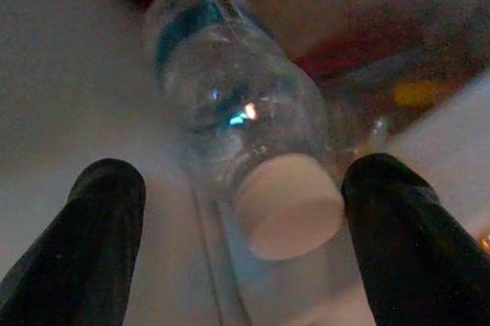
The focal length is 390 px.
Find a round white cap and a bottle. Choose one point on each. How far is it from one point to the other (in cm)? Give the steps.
Round white cap: at (288, 202), depth ≈ 9.2 cm
Bottle: at (249, 111), depth ≈ 11.3 cm
Gap across the image ≈ 2.5 cm
Depth gap = 11.3 - 9.2 = 2.1 cm
Total distance = sqrt(gap across the image^2 + depth gap^2) = sqrt(2.5^2 + 2.1^2) = 3.3 cm
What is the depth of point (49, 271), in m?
0.060
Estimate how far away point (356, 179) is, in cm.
9.7
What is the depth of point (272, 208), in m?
0.092
